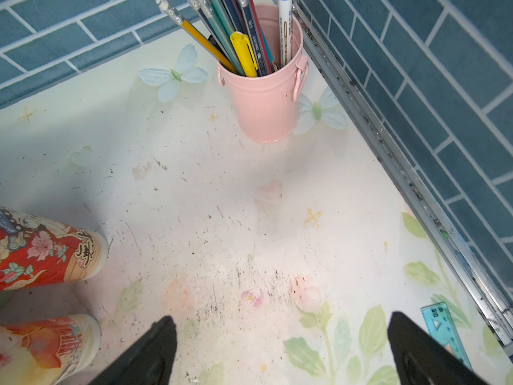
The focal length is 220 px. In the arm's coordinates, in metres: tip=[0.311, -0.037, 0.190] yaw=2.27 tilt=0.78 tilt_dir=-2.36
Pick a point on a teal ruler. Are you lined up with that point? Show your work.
Teal ruler: pixel (437, 316)
Going straight down, the gripper lands at: (289, 291)
Gap right in the picture ≈ 0.175 m
Gap up in the picture ≈ -0.024 m
Picture right, in the arm's axes = (cos(yaw), sin(yaw)) = (cos(2.27), sin(2.27)) = (-0.644, 0.765)
Picture up, in the arm's axes = (-sin(yaw), cos(yaw)) = (-0.765, -0.644)
Move = gap right × picture right + gap up × picture up = 0.175 × (-0.644, 0.765) + (-0.024) × (-0.765, -0.644) = (-0.094, 0.149) m
Goal = tip + move = (0.311, -0.037) + (-0.094, 0.149) = (0.217, 0.112) m
Distance to move = √((-0.094)² + 0.149²) = 0.176 m
Lined up (within 0.02 m)? 0.176 ≥ 0.02, so no
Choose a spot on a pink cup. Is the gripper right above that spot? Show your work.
Pink cup: pixel (266, 97)
Going straight down, the gripper lands at: (289, 291)
Gap right in the picture ≈ -0.021 m
Gap up in the picture ≈ 0.194 m
Picture right, in the arm's axes = (cos(yaw), sin(yaw)) = (cos(2.27), sin(2.27)) = (-0.644, 0.765)
Picture up, in the arm's axes = (-sin(yaw), cos(yaw)) = (-0.765, -0.644)
Move = gap right × picture right + gap up × picture up = -0.021 × (-0.644, 0.765) + 0.194 × (-0.765, -0.644) = (-0.135, -0.141) m
Goal = tip + move = (0.311, -0.037) + (-0.135, -0.141) = (0.176, -0.178) m
Distance to move = √((-0.135)² + (-0.141)²) = 0.195 m
Lined up (within 0.02 m)? 0.195 ≥ 0.02, so no
